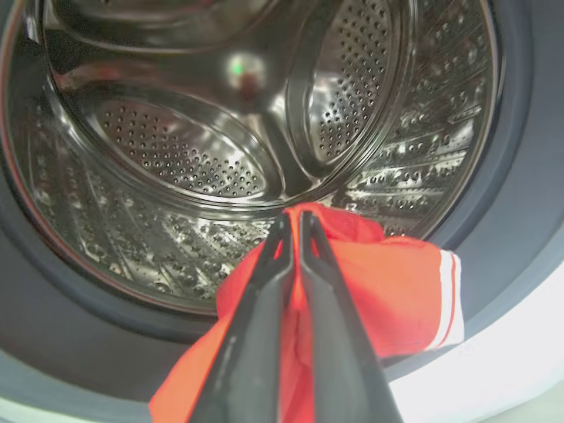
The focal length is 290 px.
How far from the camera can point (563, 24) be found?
123 millimetres

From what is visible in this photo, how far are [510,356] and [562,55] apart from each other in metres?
0.247

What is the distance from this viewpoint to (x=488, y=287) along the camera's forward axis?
0.677ft

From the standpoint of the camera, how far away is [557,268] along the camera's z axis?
176mm

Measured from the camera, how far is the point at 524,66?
0.161 meters

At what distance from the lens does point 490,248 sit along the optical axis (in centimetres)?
20.9

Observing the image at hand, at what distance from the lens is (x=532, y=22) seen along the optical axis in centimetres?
14.0

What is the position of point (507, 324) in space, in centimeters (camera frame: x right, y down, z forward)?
(18.4, 9.3, 22.3)

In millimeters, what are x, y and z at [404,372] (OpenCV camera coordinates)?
(103, 137, 240)

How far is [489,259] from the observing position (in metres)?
0.209

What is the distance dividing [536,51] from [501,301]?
167mm

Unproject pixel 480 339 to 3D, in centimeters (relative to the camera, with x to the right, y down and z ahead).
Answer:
(16.7, 10.9, 23.3)

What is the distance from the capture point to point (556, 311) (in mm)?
210

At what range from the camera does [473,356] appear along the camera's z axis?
0.801 feet
